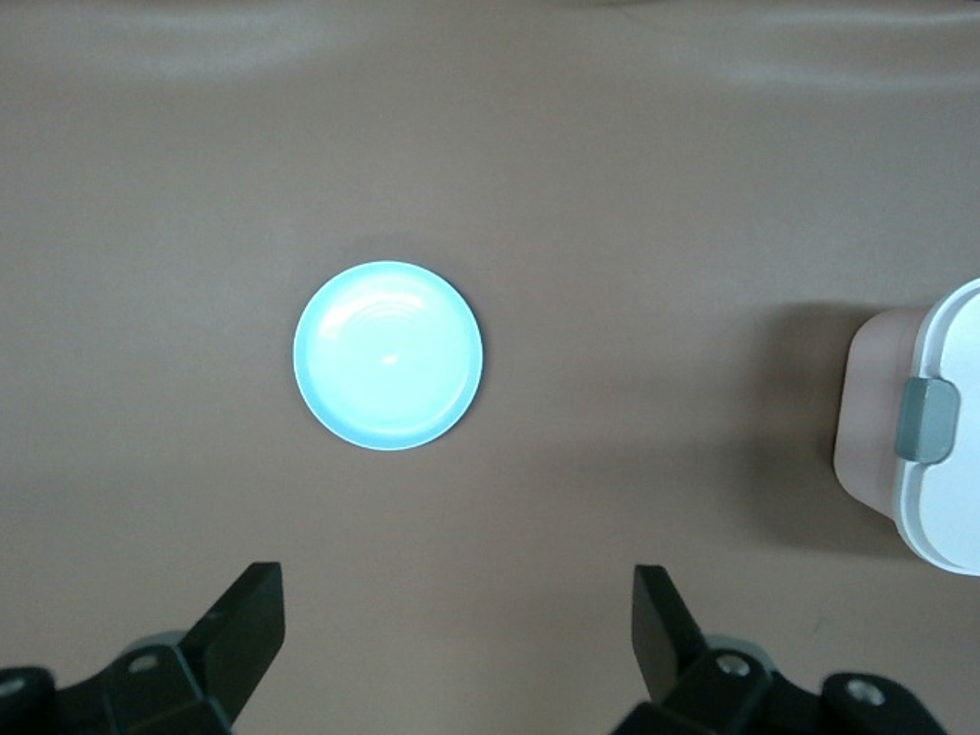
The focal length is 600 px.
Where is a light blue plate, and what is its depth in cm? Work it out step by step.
Position in the image: (389, 356)
Edge pixels: (293, 355), (483, 355)
Span in the image = 483 - 293 = 190 px
Actual span ≈ 18.7 cm
Distance = focal length × actual span / span in the image = 600 × 18.7 / 190 = 59.1 cm
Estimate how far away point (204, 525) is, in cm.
61.3
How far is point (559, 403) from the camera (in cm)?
60.6
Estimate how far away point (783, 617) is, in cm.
62.3
